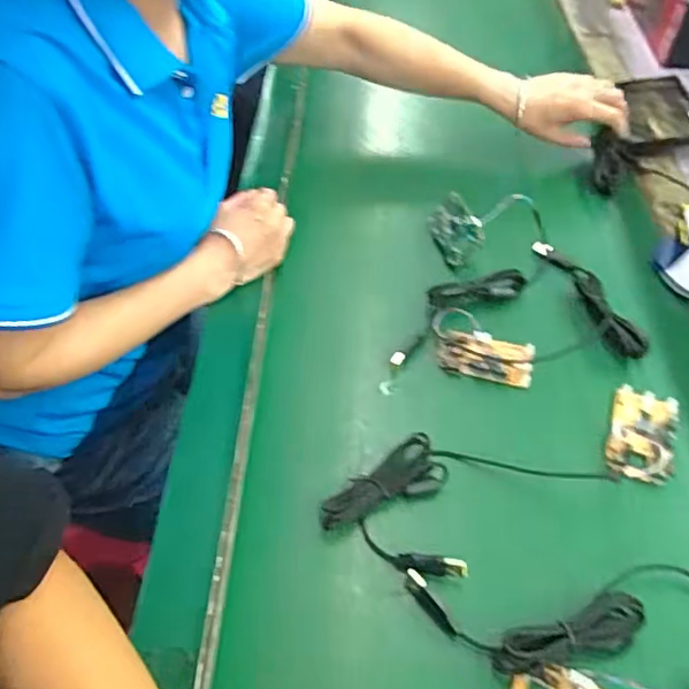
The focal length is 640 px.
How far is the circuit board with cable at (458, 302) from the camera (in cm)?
58.7
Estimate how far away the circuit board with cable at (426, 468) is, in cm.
48.6
